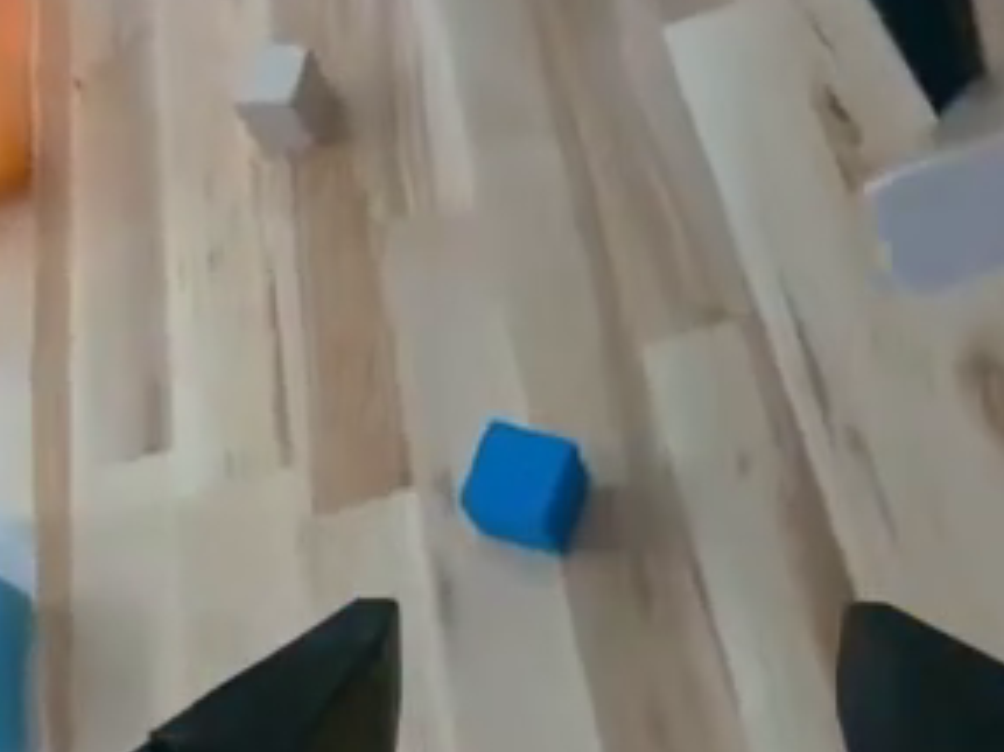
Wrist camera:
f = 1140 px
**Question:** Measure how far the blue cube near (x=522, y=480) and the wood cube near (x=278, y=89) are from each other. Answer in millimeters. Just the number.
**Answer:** 209

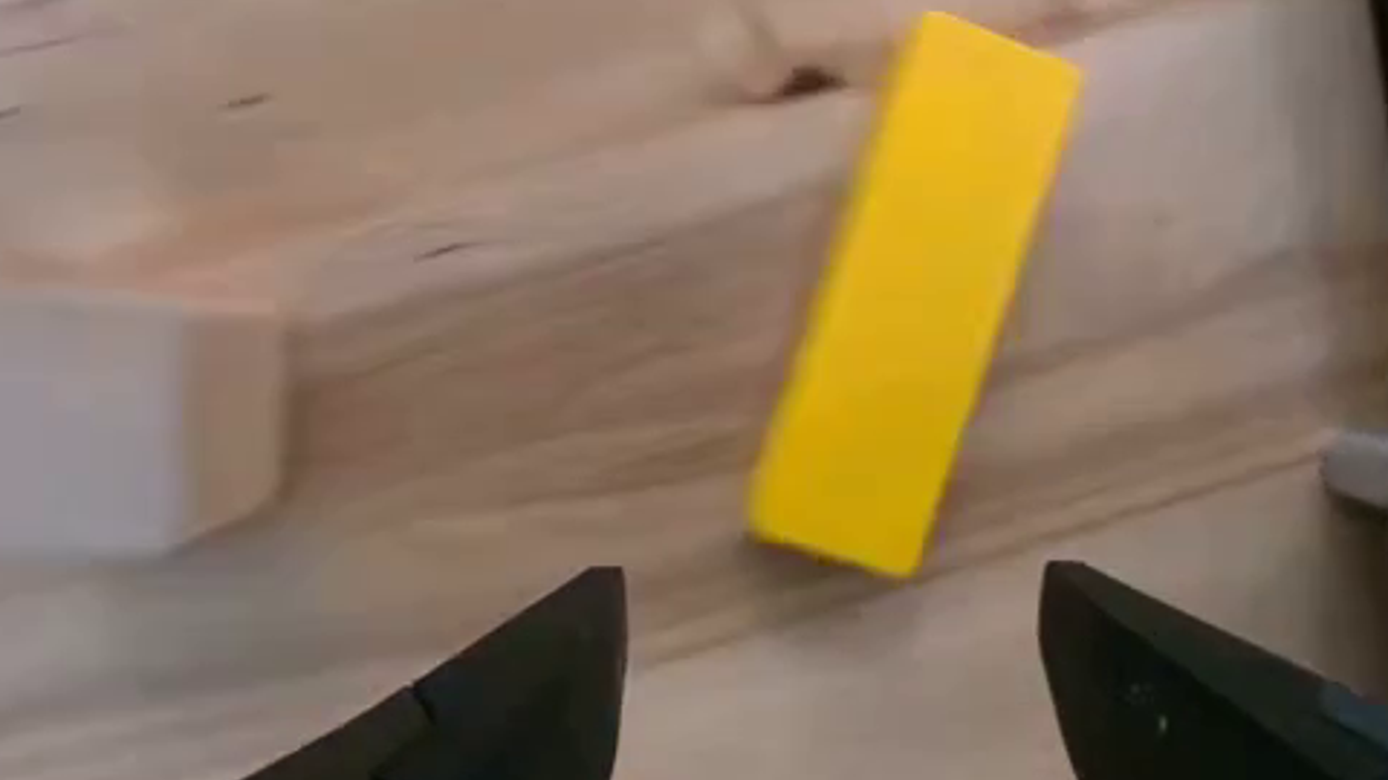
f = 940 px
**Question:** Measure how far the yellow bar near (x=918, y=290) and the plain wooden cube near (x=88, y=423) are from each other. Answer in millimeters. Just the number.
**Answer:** 103

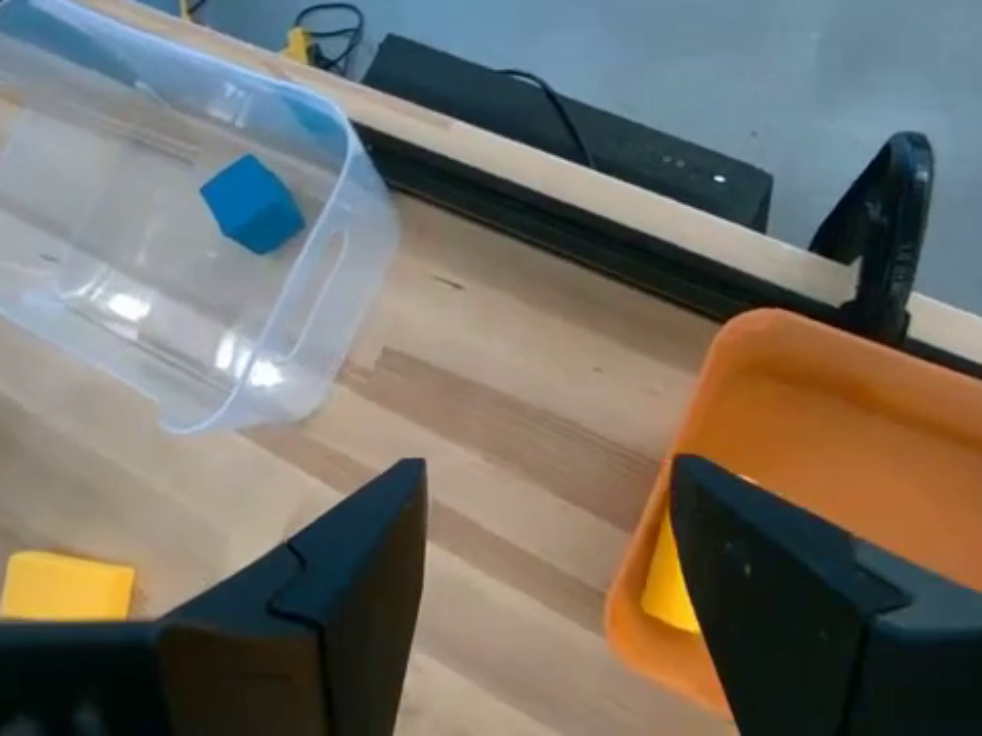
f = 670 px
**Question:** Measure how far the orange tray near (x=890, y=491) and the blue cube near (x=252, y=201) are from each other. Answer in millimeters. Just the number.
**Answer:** 302

